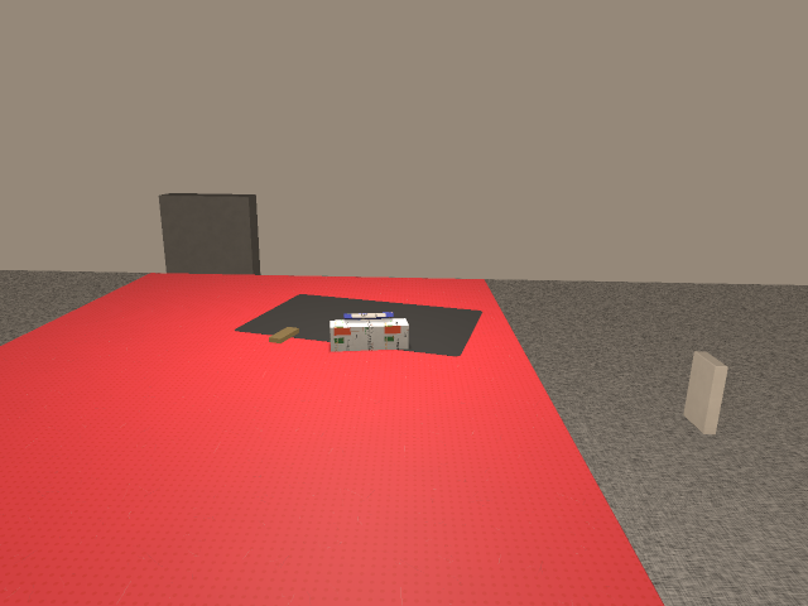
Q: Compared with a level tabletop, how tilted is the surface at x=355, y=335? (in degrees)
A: roughly 90 degrees
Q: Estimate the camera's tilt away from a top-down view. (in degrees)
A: roughly 74 degrees
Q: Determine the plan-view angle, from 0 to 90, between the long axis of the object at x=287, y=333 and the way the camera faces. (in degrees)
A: roughly 19 degrees
